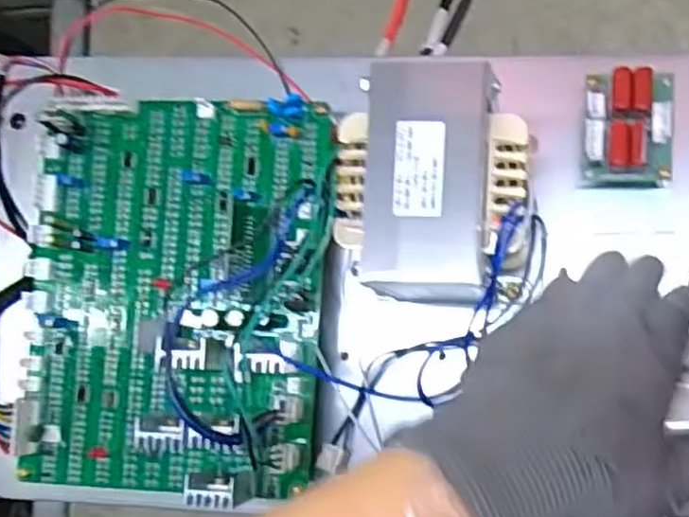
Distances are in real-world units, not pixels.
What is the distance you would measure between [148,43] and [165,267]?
431mm

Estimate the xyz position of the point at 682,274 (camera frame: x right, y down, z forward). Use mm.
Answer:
(181, 8, 331)

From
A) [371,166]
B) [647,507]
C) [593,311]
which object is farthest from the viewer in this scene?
[371,166]

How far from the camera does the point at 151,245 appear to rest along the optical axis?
40.1 centimetres

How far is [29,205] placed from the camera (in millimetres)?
415

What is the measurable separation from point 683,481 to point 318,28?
596mm

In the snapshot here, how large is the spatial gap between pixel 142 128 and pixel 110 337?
0.382 ft

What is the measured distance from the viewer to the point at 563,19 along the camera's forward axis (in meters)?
0.62

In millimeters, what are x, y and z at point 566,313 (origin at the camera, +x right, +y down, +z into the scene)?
(88, 22, 252)

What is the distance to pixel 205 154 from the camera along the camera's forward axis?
15.83 inches

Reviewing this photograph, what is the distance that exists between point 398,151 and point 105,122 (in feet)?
0.66

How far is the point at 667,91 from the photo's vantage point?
0.32 metres

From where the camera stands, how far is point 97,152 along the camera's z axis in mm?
419

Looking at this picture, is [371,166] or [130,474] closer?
[371,166]

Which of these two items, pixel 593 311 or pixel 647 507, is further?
pixel 593 311

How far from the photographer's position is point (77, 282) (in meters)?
0.41

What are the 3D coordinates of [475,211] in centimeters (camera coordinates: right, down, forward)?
(5.8, -1.9, 28.5)

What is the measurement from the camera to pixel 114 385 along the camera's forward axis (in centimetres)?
39.4

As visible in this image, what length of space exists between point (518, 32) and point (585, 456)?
507mm

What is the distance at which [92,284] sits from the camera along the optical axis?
409 mm

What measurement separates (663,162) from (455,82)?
0.12 m

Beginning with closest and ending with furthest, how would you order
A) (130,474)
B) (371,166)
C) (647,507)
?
(647,507)
(371,166)
(130,474)
